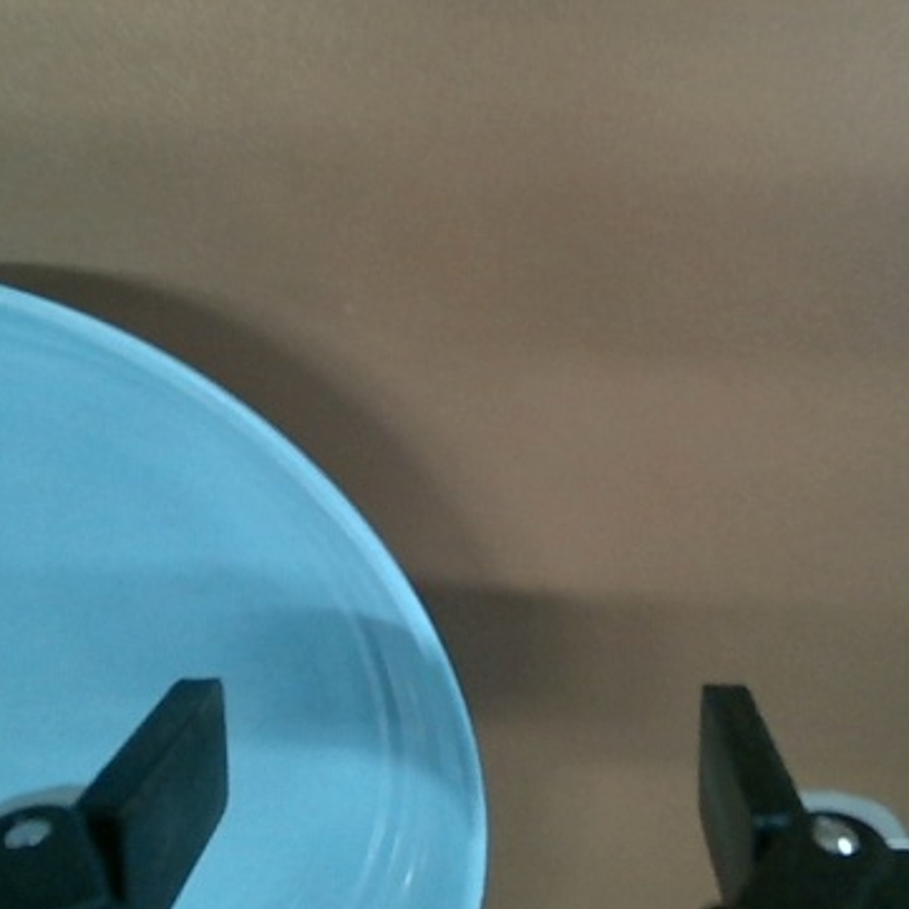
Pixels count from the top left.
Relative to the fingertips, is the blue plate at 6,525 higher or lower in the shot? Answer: higher
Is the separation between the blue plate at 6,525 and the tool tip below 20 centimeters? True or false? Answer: true
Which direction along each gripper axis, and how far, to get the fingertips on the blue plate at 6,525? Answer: left 8.3 centimeters, then up 3.1 centimeters, then forward 1.2 centimeters
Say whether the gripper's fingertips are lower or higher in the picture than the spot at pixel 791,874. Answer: higher
